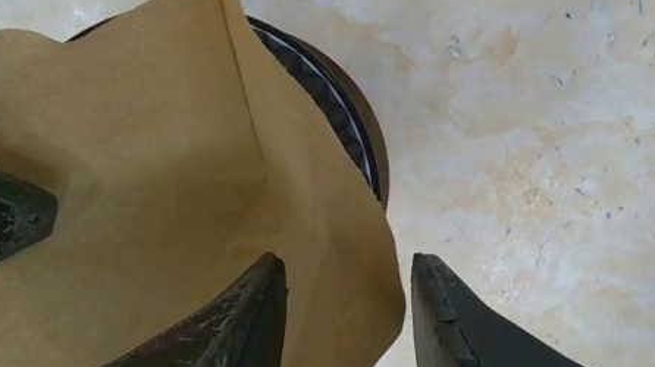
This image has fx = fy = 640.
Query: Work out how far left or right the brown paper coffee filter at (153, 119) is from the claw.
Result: left by 43 mm
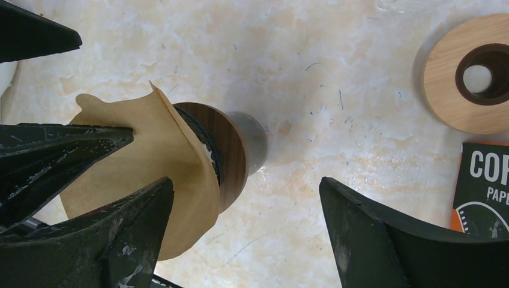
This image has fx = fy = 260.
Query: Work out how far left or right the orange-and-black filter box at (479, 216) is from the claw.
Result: right by 228 mm
